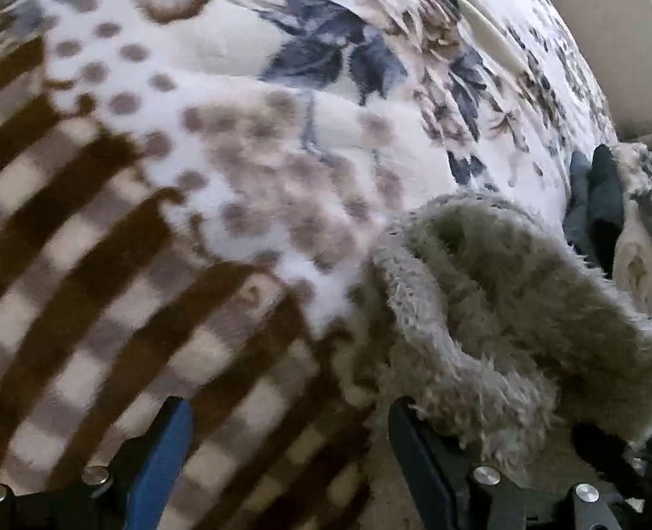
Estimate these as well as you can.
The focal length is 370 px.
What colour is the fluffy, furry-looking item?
Greyish beige

Estimate depth: the bed blanket near (x=165, y=148). Give it in cm. Number only.
12.1

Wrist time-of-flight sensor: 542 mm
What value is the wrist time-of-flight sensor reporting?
The wrist time-of-flight sensor reports 542 mm.

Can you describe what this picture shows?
A gripper's two dark jaws reach toward a patterned blanket with flowers, dots and checks, with a fluffy grey-beige fabric item lying on it and some dark items at the right.

